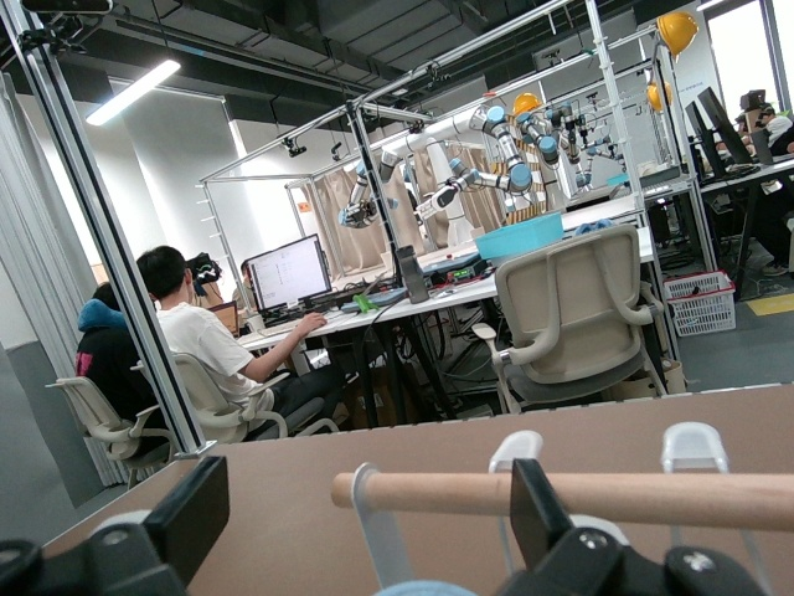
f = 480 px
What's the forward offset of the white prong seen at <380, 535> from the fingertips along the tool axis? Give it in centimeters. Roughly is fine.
The white prong seen at <380, 535> is 2 centimeters ahead.
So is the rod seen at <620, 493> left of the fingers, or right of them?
That's right.
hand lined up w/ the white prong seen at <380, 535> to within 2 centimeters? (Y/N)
N
